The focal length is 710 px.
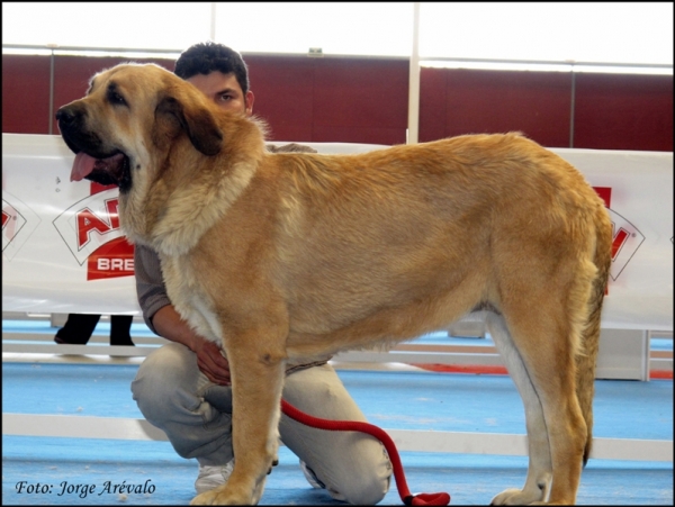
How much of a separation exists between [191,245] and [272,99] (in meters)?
6.81

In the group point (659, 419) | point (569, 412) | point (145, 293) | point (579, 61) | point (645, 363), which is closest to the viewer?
point (569, 412)

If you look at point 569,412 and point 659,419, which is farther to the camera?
point 659,419

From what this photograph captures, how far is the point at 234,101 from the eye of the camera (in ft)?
11.0

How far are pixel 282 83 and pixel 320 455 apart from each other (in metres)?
6.59

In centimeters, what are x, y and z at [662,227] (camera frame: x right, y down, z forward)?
(207, -17, 456)

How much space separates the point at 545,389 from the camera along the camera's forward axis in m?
2.42

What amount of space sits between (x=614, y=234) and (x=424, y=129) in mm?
5622

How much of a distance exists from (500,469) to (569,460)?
1345mm

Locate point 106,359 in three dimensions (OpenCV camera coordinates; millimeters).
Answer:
(-2381, 1089, 7352)

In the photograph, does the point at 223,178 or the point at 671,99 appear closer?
the point at 223,178

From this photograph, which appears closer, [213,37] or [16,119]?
[213,37]

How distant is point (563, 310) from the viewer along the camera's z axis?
2436 millimetres

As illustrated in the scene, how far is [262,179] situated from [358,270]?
1.57 feet

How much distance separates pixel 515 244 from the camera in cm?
247

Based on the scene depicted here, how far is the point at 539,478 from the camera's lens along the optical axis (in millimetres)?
2621

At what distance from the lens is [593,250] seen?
2539 mm

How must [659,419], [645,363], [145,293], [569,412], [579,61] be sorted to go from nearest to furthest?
[569,412] < [145,293] < [659,419] < [645,363] < [579,61]

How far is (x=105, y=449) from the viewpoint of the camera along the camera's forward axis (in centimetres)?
388

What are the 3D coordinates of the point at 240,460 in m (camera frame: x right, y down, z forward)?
(-0.33, 0.71, 2.44)

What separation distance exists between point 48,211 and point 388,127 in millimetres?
5865

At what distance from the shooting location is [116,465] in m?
3.46

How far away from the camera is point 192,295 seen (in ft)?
8.20
